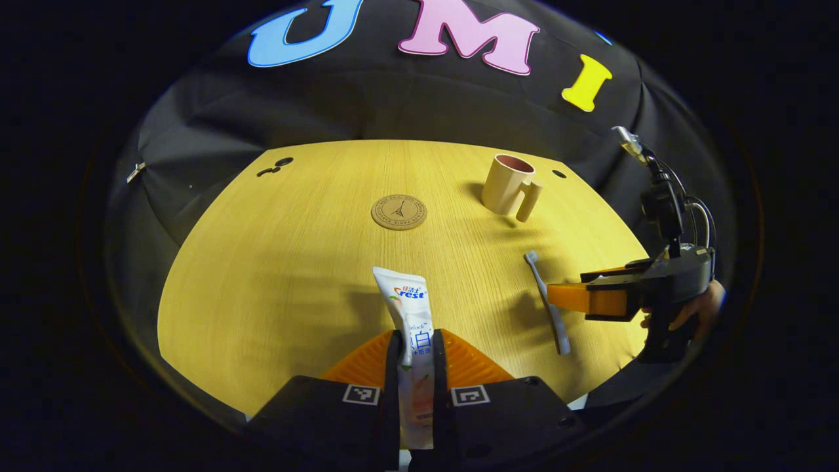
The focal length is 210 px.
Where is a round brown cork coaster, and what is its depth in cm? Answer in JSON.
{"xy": [398, 212], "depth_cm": 33.1}
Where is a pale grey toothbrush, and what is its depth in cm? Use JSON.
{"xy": [560, 333], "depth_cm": 19.5}
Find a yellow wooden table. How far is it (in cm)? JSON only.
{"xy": [274, 275], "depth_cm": 22.4}
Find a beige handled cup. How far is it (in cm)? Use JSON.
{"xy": [507, 185], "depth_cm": 31.4}
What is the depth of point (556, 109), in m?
0.417
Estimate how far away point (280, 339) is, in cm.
16.9
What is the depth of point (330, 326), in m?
0.193
